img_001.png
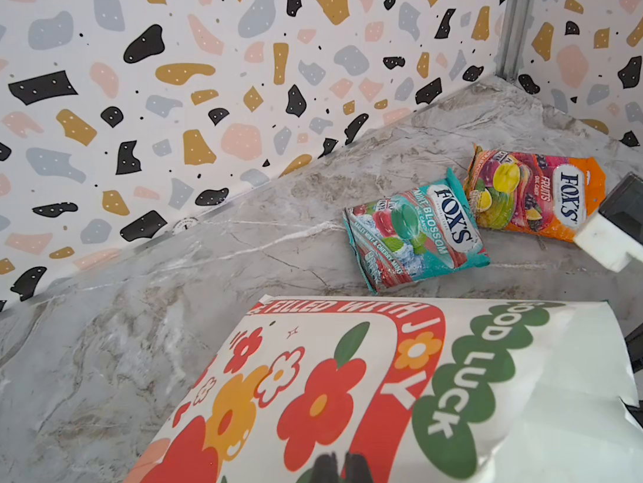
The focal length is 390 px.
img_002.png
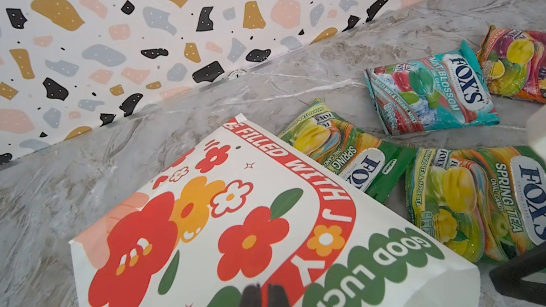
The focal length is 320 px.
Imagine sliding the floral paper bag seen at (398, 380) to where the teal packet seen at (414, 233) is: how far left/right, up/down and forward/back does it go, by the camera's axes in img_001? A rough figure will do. right 59 mm / up 64 mm / forward 312 mm
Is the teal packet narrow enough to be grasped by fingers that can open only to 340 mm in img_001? yes
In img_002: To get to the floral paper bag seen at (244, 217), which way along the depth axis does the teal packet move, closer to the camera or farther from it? closer
